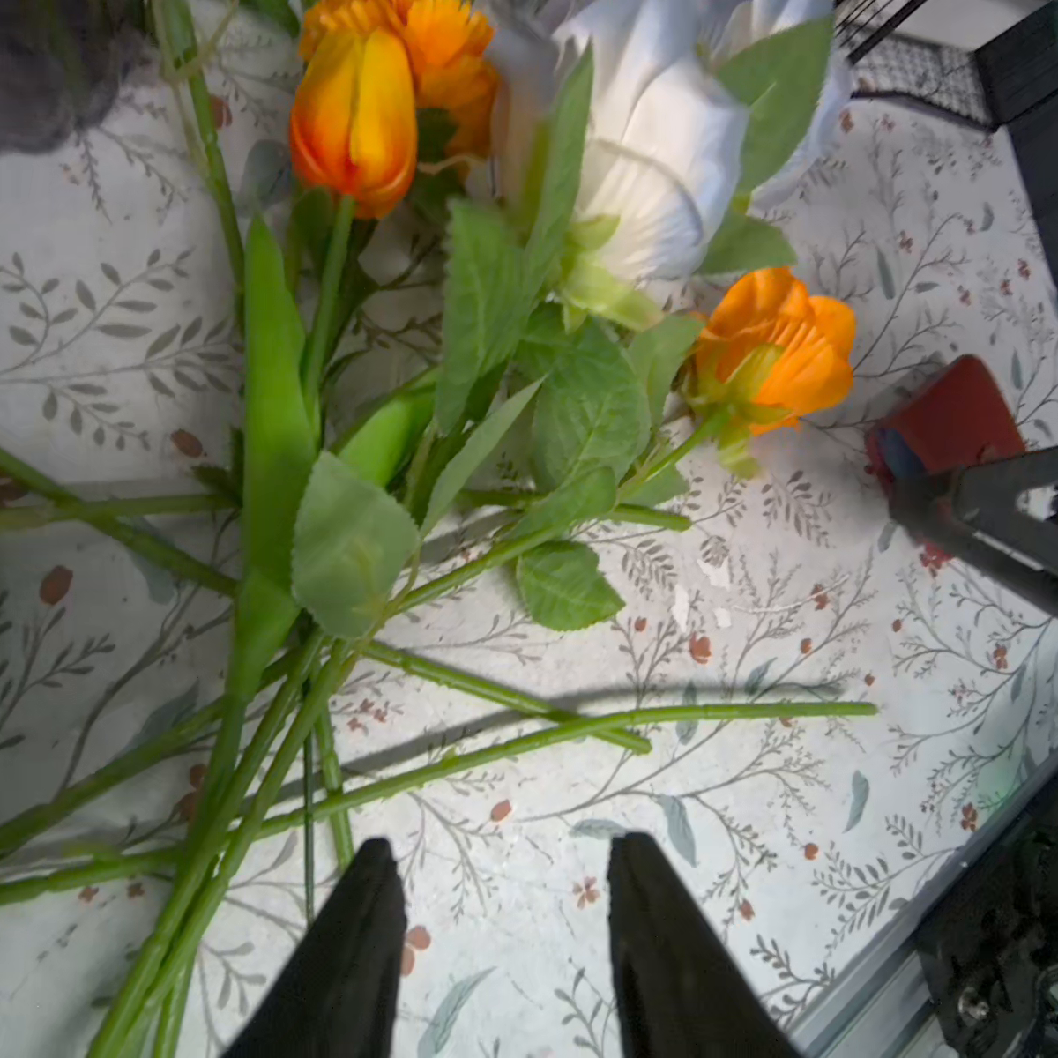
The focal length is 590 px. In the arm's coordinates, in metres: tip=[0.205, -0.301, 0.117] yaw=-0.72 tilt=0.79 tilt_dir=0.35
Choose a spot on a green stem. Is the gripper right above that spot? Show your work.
Green stem: at (450, 677)
Where the gripper would land: (355, 766)
Gap right in the picture ≈ 0.030 m
Gap up in the picture ≈ 0.025 m
Picture right, in the arm's axes = (cos(yaw), sin(yaw)) = (cos(-0.72), sin(-0.72)) = (0.752, -0.659)
Picture up, in the arm's axes = (-sin(yaw), cos(yaw)) = (0.659, 0.752)
Move = gap right · picture right + gap up · picture up = 0.030 · (0.752, -0.659) + 0.025 · (0.659, 0.752) = (0.039, -0.001) m
Target = tip + move = (0.205, -0.301) + (0.039, -0.001) = (0.244, -0.302) m
Length of the move = √(0.039² + (-0.001)²) = 0.039 m
Lined up (within 0.02 m)? 0.039 ≥ 0.02, so no
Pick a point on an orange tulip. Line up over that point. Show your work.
Orange tulip: at (355, 115)
Where the gripper would land: (355, 766)
Gap right in the picture ≈ -0.022 m
Gap up in the picture ≈ 0.155 m
Picture right, in the arm's axes = (cos(yaw), sin(yaw)) = (cos(-0.72), sin(-0.72)) = (0.752, -0.659)
Picture up, in the arm's axes = (-sin(yaw), cos(yaw)) = (0.659, 0.752)
Move = gap right · picture right + gap up · picture up = -0.022 · (0.752, -0.659) + 0.155 · (0.659, 0.752) = (0.086, 0.131) m
Target = tip + move = (0.205, -0.301) + (0.086, 0.131) = (0.291, -0.170) m
Length of the move = √(0.086² + 0.131²) = 0.157 m
Lined up already (within 0.02 m)? 0.157 ≥ 0.02, so no
